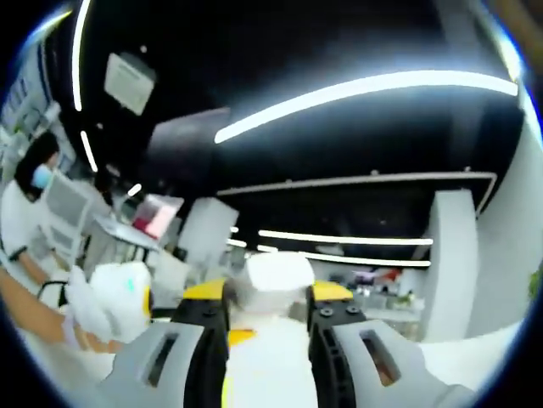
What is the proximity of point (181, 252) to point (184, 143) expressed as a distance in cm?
396.8

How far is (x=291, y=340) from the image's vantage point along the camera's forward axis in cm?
55.5

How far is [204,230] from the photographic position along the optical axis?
434.9 cm

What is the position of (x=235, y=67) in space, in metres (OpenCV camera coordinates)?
(-0.409, -1.663, 1.734)

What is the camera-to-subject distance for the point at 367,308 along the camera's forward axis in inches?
91.31

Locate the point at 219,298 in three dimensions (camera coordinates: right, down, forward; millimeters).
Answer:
(-26, 50, 84)

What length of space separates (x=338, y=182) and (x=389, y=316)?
2.17 metres

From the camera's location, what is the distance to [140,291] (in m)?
0.09

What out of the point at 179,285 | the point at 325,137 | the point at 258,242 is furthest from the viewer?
the point at 258,242

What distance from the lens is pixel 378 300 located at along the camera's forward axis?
7.600ft

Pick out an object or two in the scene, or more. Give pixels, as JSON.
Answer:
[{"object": "person", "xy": [25, 212]}]

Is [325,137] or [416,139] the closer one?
[416,139]

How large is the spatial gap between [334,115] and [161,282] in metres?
2.86

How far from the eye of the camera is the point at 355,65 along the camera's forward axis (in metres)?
1.33

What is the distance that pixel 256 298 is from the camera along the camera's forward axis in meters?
0.10

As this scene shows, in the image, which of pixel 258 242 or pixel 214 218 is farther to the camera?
pixel 258 242

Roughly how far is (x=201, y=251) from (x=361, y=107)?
4.37 m

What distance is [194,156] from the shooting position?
2.453 feet
